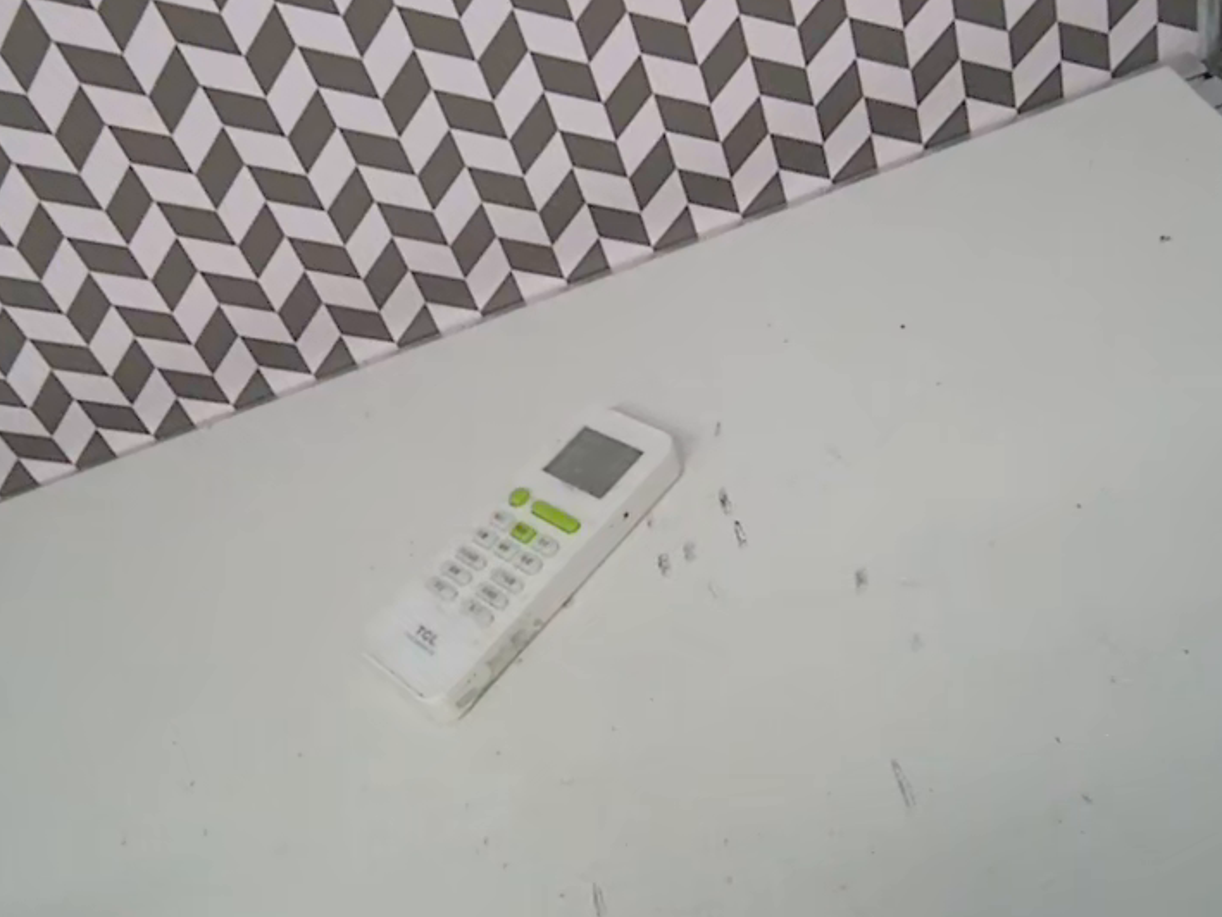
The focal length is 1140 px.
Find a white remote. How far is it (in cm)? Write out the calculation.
Pixel: (502, 578)
Edge pixels: (402, 686), (643, 423)
Size in the image = sqrt((643 - 402)^2 + (686 - 423)^2) = 357 px
Real size ≈ 13.6 cm
Depth = focal length * real size / size in the image = 1140 * 13.6 / 357 = 43.4 cm
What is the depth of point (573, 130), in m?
0.570
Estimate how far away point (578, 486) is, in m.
0.460
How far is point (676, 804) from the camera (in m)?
0.361
